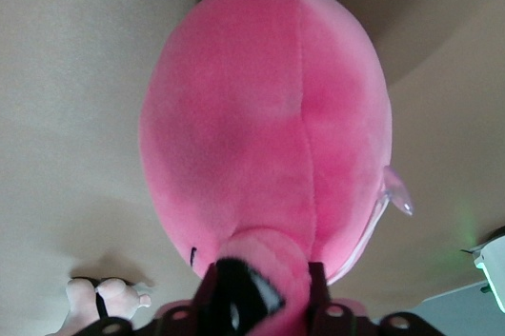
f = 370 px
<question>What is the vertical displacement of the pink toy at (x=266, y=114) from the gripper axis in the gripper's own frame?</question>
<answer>up: 74 millimetres</answer>
